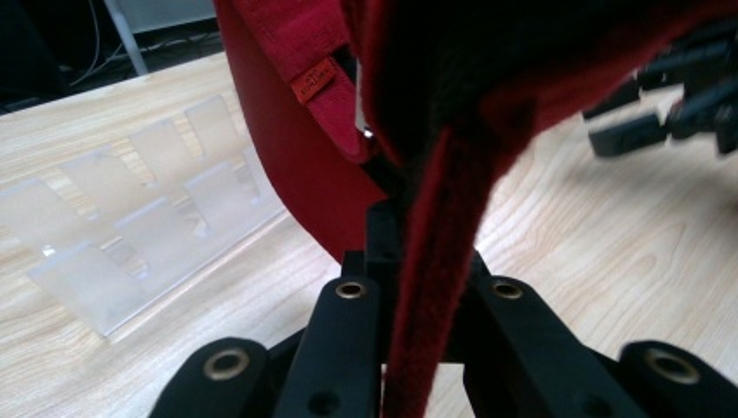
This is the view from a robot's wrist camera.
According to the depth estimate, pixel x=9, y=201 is 20 centimetres from the camera.
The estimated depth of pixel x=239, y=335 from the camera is 22 centimetres.
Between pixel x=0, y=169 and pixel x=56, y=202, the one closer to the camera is pixel x=56, y=202.
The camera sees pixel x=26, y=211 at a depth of 21 centimetres.
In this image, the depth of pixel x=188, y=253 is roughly 23 centimetres.
